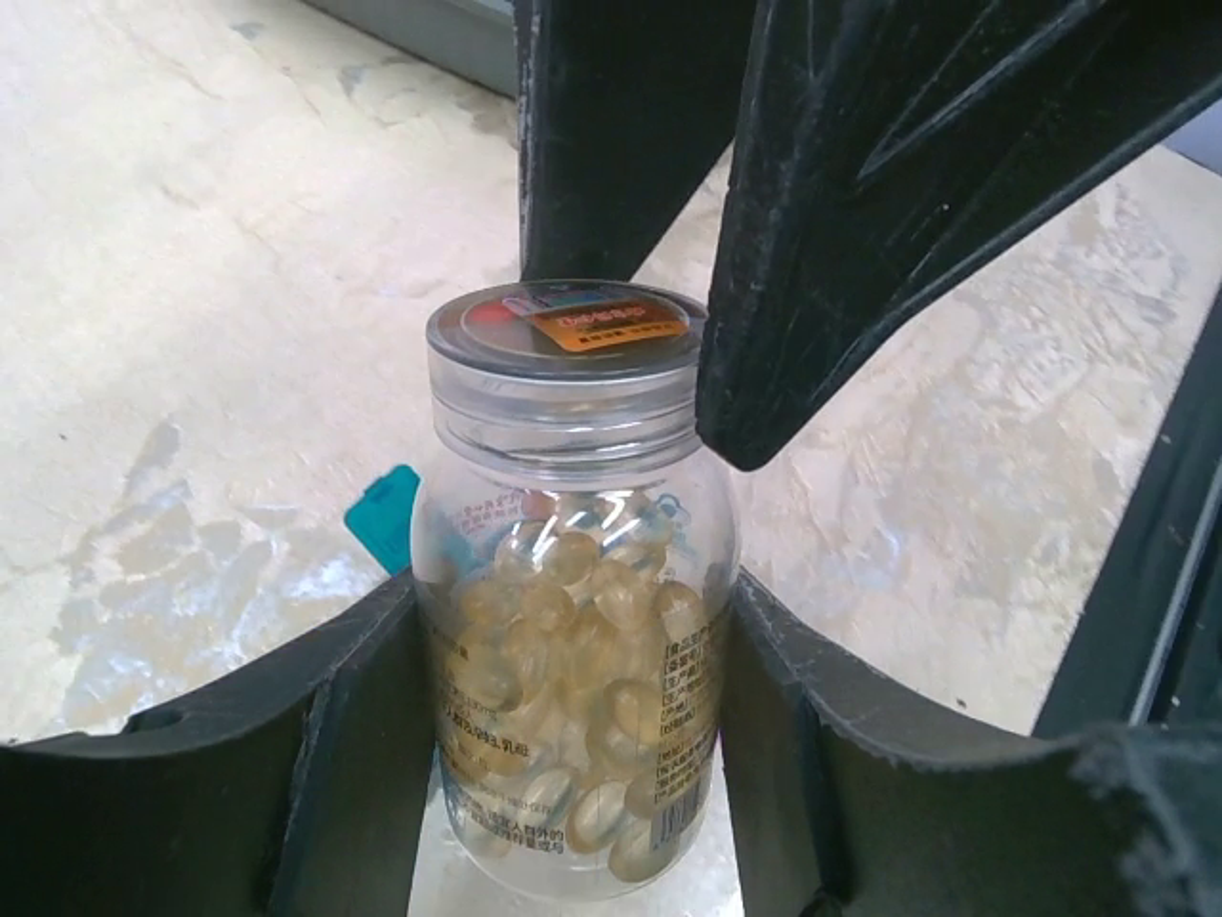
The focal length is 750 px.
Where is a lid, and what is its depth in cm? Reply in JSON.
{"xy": [562, 377], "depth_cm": 8.3}
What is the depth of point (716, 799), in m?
0.25
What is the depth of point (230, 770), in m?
0.07
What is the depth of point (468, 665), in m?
0.10
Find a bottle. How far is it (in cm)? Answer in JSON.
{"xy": [575, 526], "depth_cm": 9.2}
